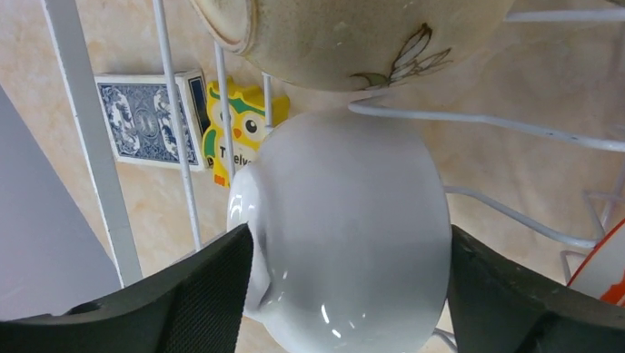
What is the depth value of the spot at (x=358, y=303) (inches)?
4.8 inches
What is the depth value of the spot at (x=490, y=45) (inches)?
6.9 inches
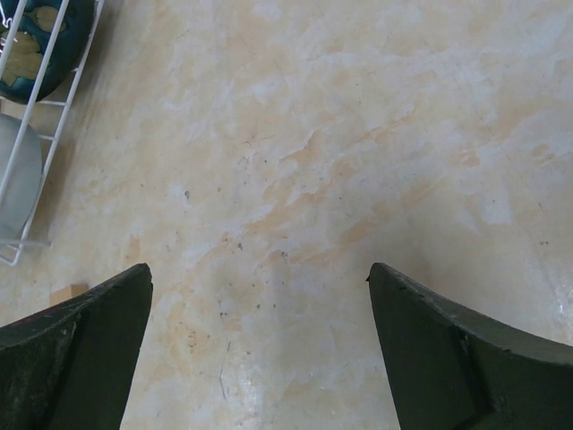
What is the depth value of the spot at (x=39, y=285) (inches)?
12.0 inches
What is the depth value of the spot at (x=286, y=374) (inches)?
7.9 inches
